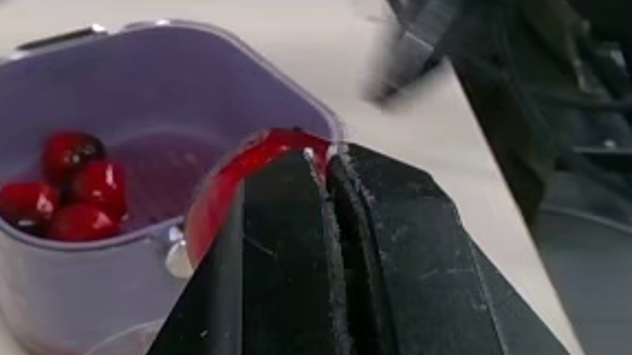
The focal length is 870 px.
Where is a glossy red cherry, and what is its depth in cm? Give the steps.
Position in the image: (71, 153)
Edge pixels: (44, 169), (91, 137)
Size in the image = sqrt((91 - 44)^2 + (169 - 137)^2) = 57 px
Actual size ≈ 2.6 cm
Depth = focal length * actual size / size in the image = 870 * 2.6 / 57 = 39.7 cm
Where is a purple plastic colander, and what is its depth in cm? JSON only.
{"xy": [175, 93], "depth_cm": 44.8}
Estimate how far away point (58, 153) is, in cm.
40.5
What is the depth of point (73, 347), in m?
0.323
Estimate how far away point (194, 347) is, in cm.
6.5
